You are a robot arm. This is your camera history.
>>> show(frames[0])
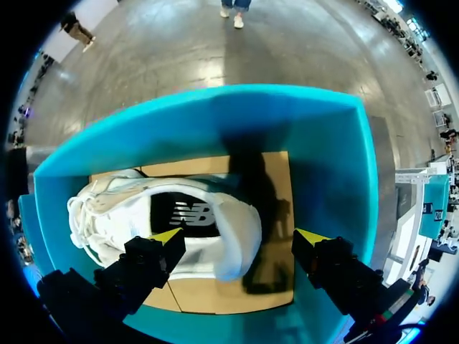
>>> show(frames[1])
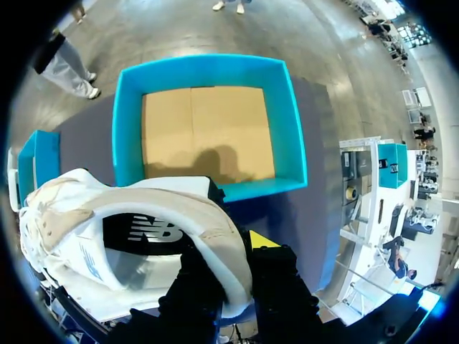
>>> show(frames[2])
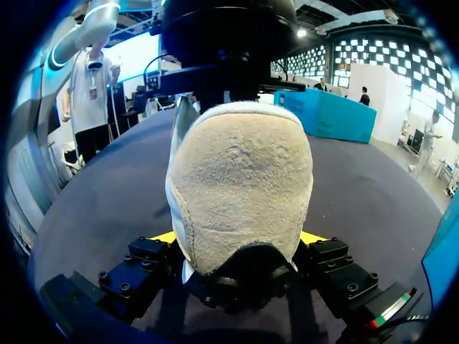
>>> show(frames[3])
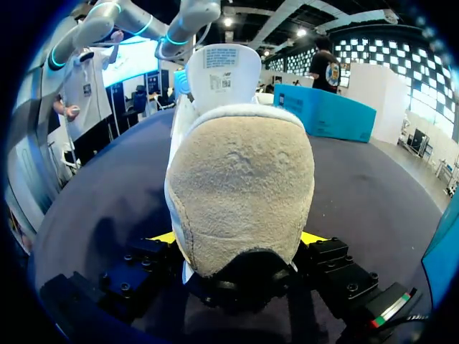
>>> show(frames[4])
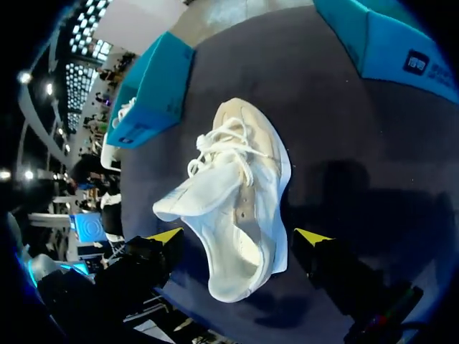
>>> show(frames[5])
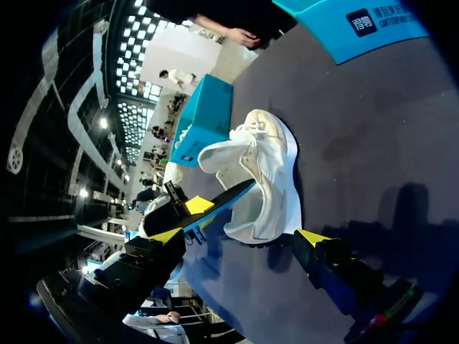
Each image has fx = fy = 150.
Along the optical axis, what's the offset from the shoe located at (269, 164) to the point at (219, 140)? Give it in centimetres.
~30.1 cm.

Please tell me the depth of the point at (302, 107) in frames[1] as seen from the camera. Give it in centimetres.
~44.5 cm.

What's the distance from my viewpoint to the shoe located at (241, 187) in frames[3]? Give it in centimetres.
~5.7 cm.

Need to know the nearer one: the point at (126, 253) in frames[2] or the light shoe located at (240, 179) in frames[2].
The light shoe located at (240, 179) in frames[2].

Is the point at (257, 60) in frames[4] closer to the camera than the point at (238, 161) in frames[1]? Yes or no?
Yes.

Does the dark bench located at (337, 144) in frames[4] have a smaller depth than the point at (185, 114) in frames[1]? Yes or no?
Yes.

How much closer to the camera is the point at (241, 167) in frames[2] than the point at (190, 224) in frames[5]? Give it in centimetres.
14.1 cm.

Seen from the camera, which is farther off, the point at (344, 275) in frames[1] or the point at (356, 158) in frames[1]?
The point at (344, 275) in frames[1].

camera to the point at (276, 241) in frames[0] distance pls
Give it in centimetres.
~19.5 cm.

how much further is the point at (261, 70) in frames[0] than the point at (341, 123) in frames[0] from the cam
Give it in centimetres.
~91.0 cm.

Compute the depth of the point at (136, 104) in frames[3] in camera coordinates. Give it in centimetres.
~225.3 cm.

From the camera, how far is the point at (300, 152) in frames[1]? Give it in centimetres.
~29.3 cm.

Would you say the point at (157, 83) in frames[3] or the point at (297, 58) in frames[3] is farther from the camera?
The point at (297, 58) in frames[3].

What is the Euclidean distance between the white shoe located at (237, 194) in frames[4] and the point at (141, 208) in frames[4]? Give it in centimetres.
~50.1 cm.

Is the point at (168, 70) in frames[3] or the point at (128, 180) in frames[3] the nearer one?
The point at (128, 180) in frames[3].

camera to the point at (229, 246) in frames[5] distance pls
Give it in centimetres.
~39.3 cm.

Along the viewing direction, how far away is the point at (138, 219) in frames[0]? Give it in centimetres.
~9.5 cm.

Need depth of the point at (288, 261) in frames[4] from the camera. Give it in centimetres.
~20.5 cm.

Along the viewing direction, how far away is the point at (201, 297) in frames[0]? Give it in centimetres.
~18.8 cm.

